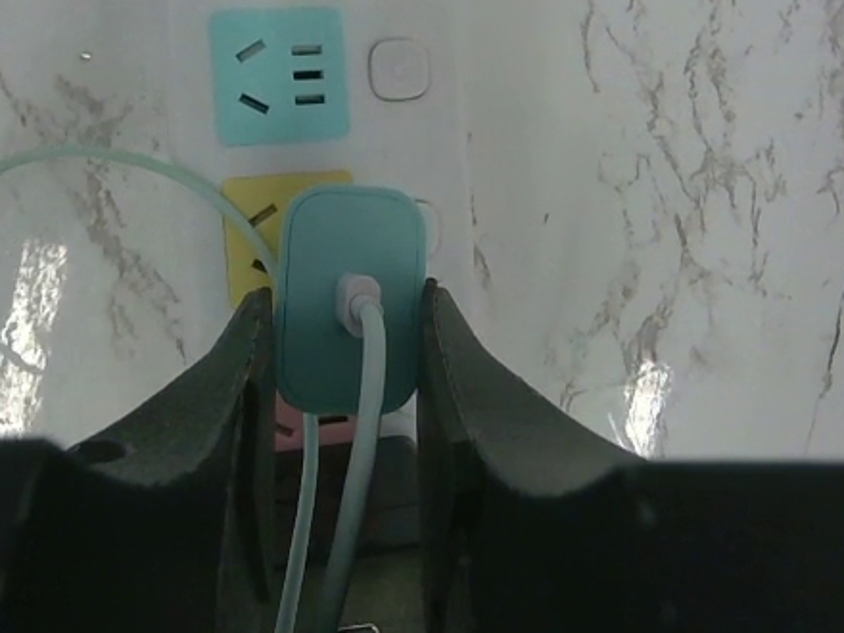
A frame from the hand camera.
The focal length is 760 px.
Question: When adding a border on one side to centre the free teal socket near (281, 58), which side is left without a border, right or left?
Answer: right

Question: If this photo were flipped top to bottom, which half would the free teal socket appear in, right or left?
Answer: left

